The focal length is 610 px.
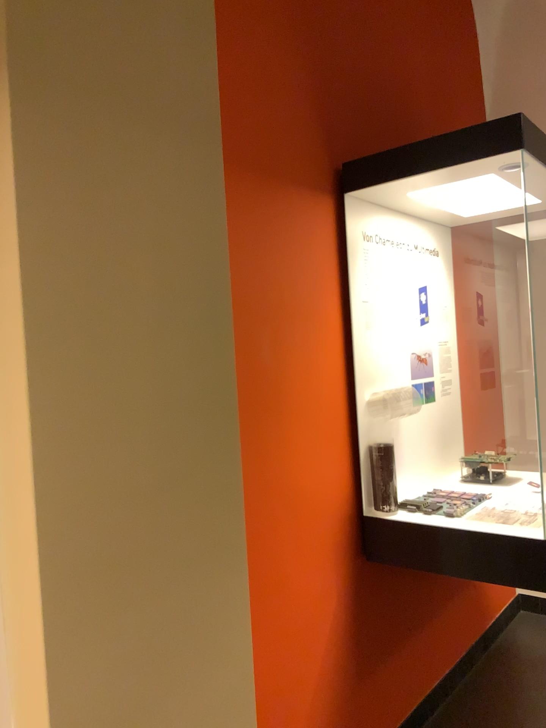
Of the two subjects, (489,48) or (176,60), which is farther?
(489,48)

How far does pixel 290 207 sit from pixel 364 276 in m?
0.42

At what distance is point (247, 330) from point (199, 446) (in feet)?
1.46

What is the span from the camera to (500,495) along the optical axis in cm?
212

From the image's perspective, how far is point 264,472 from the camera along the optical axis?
171cm

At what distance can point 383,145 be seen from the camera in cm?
238

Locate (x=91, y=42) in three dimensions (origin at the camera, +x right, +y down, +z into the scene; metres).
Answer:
(-0.34, -0.60, 1.16)

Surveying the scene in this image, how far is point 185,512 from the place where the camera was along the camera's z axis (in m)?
1.30

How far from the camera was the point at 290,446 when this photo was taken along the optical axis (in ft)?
5.91

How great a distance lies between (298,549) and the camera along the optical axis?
5.90ft

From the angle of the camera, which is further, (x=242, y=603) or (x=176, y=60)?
(x=242, y=603)

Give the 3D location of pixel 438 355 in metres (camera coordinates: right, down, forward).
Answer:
(0.71, 0.00, 2.59)

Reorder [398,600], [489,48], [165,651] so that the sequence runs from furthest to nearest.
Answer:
[489,48] → [398,600] → [165,651]

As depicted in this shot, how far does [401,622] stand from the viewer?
2.28 metres

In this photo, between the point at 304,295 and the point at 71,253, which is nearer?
the point at 71,253

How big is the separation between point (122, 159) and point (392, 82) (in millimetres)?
1620

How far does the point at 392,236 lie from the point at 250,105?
0.83 meters

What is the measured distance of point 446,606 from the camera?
2639mm

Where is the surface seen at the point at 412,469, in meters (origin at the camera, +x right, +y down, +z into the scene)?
(0.55, 0.44, 2.37)

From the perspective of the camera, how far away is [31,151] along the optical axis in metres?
1.05

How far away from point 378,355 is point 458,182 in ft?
2.11

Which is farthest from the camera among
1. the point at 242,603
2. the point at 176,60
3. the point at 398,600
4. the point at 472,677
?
the point at 472,677

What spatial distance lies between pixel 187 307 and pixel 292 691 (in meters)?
1.17
